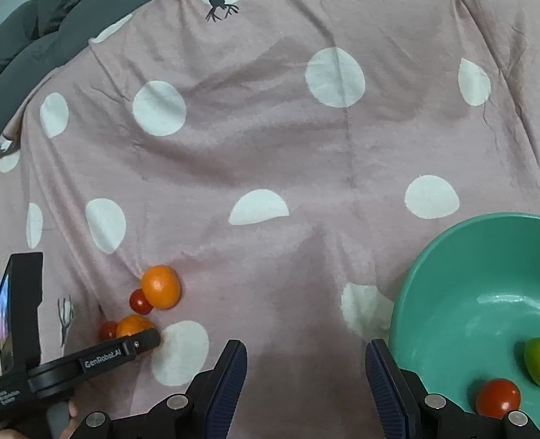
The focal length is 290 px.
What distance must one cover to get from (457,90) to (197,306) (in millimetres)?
405

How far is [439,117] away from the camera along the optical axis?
31.1cm

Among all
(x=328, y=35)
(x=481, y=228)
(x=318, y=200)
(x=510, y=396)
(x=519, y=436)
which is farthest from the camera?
(x=318, y=200)

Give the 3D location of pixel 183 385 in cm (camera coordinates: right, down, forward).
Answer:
(-8.0, 13.8, 21.5)

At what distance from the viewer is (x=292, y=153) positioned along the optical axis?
0.33 metres

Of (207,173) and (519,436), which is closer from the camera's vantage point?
(519,436)

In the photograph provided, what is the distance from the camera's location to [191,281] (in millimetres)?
304

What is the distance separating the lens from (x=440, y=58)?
0.915ft

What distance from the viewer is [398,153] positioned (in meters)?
0.32

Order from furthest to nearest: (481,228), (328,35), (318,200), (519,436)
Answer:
(318,200), (328,35), (481,228), (519,436)

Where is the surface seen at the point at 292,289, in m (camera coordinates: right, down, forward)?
(0.019, 0.060, 0.248)

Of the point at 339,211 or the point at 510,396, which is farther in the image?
the point at 339,211

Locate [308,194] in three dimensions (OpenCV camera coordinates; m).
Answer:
(0.044, -0.029, 0.339)

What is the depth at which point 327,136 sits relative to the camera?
319 millimetres

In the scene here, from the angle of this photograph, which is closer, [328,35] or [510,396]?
[510,396]

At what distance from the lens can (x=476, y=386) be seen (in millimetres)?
135

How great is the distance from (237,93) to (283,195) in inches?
5.16

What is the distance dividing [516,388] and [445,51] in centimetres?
36.6

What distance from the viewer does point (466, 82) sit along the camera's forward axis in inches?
11.46

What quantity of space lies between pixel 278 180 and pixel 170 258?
0.15 metres

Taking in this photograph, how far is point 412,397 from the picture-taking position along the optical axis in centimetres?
6.7

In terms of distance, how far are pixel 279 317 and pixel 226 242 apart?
10.2 centimetres

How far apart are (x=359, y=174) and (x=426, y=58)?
0.17m
